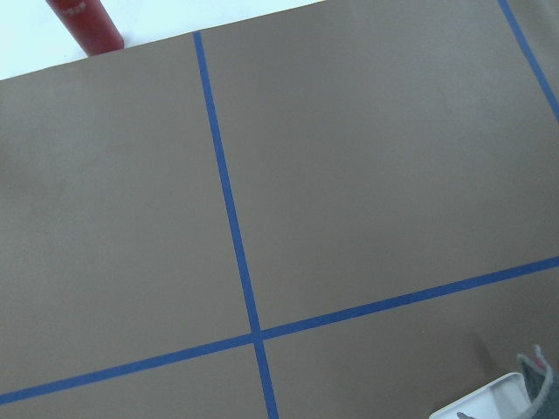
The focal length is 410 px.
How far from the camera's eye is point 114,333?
43.8 cm

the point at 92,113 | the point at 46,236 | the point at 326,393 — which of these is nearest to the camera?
the point at 326,393

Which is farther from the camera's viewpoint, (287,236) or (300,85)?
(300,85)

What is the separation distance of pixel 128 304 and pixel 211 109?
0.252m

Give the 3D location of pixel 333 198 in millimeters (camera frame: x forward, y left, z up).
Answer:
(466, -61, 15)

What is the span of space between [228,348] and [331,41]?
1.304ft

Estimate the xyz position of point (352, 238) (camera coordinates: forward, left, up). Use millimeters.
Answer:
(450, -80, -30)

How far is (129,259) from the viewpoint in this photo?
0.461 metres

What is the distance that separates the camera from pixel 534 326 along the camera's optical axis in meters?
0.411

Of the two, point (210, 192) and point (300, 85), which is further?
point (300, 85)

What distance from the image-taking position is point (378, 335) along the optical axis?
41.9 cm

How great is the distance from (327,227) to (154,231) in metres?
0.199

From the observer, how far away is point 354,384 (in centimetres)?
40.7

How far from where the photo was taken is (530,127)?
47.5 centimetres

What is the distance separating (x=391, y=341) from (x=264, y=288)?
14.3cm

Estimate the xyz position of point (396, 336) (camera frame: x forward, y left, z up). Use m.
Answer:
(0.418, -0.120, -0.128)

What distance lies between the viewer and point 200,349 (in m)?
0.427

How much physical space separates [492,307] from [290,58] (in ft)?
1.236

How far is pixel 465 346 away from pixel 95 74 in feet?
1.808

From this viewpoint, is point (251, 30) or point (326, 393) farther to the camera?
point (251, 30)

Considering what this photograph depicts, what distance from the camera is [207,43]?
1.771ft

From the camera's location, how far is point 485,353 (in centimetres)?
40.7

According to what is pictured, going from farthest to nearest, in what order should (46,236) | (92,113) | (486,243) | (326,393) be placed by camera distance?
(92,113) → (46,236) → (486,243) → (326,393)
